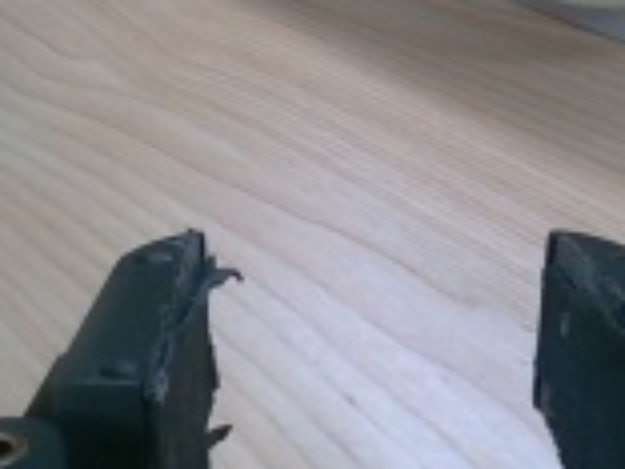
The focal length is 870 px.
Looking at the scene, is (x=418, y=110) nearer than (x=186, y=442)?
No

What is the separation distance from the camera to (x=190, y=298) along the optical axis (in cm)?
8.9

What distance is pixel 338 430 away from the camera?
18.4 cm

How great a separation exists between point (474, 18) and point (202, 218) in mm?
93

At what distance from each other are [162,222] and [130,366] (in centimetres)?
16.0

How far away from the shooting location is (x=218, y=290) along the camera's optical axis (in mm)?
213

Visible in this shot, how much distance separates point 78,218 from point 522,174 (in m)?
0.12

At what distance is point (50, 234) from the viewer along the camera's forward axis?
24.0 centimetres

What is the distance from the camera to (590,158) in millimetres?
206

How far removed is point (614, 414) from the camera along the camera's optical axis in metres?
0.08

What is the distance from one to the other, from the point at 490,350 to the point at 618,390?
0.10 metres

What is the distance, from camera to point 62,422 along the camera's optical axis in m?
0.07

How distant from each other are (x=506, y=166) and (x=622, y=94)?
34 millimetres

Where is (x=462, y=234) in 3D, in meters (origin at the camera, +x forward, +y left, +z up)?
(0.203, -0.035, 0.000)

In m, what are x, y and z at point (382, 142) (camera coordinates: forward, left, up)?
(0.227, -0.018, 0.024)

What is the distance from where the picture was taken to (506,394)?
7.02 inches

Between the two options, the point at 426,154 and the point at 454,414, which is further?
the point at 426,154

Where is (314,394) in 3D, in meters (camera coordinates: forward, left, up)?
(0.190, 0.000, -0.035)

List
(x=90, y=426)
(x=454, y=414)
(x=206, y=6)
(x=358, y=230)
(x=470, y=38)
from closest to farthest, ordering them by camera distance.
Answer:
(x=90, y=426)
(x=454, y=414)
(x=358, y=230)
(x=470, y=38)
(x=206, y=6)

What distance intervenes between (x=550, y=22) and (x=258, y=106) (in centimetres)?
8.2

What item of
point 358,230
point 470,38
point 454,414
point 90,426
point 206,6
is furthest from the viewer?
point 206,6

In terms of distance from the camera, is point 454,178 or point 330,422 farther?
point 454,178

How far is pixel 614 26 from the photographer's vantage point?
220 millimetres
